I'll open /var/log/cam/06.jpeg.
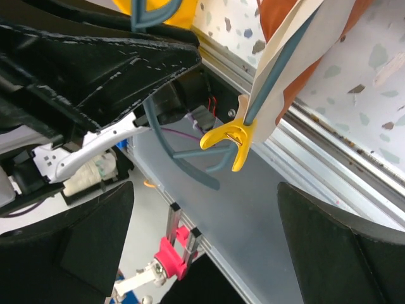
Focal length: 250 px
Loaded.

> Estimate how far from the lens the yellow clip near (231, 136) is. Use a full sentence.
The depth of the yellow clip near (231, 136) is 19 cm.
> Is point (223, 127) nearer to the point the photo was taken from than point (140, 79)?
no
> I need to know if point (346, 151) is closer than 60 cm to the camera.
yes
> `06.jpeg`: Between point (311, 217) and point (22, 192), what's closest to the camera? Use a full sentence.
Of point (311, 217) and point (22, 192), the lower depth value goes to point (311, 217).
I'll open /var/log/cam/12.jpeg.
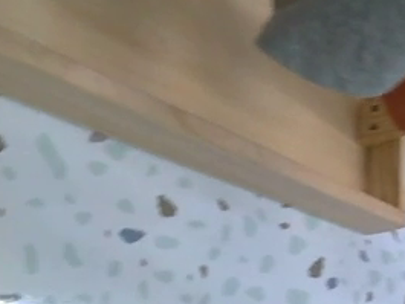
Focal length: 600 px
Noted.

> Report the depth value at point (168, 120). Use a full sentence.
The distance between the lens and point (168, 120) is 43 cm.
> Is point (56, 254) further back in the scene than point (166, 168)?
no
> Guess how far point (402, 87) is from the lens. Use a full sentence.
Seen from the camera, point (402, 87) lies at a depth of 42 cm.
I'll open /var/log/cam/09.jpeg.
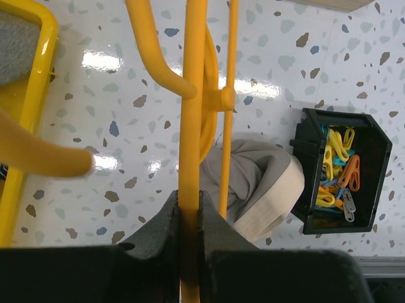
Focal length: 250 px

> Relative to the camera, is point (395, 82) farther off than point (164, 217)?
yes
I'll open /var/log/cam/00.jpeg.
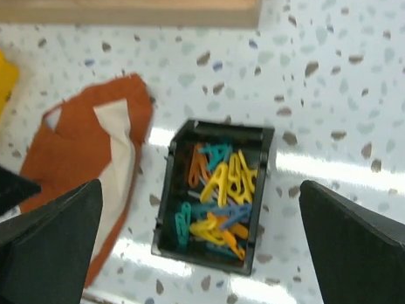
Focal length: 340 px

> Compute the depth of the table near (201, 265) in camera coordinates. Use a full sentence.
From the look of it, the table near (201, 265) is 39 cm from the camera.
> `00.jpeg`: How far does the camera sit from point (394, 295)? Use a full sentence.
Point (394, 295) lies at roughly 8 cm from the camera.
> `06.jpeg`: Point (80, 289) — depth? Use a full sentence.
Relative to the camera, point (80, 289) sits at a depth of 9 cm.
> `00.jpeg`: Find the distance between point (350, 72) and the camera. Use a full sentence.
The camera sees point (350, 72) at a depth of 46 cm.
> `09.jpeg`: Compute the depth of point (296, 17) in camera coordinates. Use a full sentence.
Point (296, 17) is at a depth of 36 cm.
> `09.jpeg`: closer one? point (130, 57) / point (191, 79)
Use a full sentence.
Between point (130, 57) and point (191, 79), the one closer to the camera is point (191, 79).
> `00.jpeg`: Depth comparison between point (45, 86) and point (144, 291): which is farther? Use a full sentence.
Seen from the camera, of point (45, 86) and point (144, 291) the further one is point (45, 86).
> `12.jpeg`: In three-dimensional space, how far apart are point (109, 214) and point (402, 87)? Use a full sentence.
Between point (109, 214) and point (402, 87), the distance is 23 cm.
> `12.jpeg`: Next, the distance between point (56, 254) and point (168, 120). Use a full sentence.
In the real scene, point (56, 254) and point (168, 120) are separated by 12 cm, point to point.
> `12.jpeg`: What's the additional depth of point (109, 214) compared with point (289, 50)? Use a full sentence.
The depth gap between point (289, 50) and the farther point (109, 214) is 10 cm.
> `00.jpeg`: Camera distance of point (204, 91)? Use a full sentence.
Along the camera's viewing axis, point (204, 91) is 51 cm out.
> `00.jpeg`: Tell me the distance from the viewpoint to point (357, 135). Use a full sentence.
Point (357, 135) sits 45 cm from the camera.
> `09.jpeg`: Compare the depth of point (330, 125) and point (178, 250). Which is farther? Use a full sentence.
Depth comparison of point (330, 125) and point (178, 250): the farther is point (330, 125).
